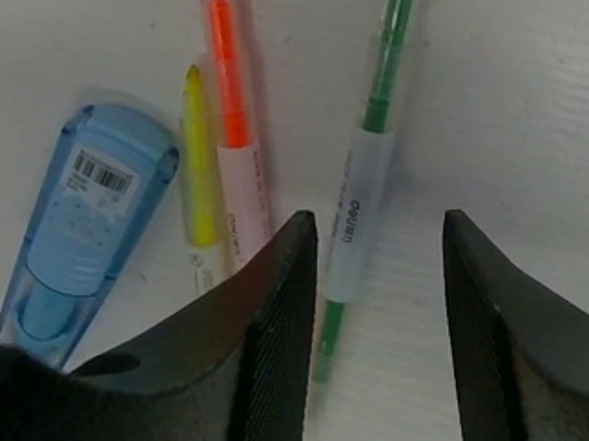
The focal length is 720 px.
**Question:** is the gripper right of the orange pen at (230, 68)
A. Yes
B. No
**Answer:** A.

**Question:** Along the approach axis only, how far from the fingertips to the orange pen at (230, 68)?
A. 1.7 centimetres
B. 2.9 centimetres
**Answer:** B.

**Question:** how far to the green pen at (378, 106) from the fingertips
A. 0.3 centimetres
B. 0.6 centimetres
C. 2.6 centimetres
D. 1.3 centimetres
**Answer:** C.

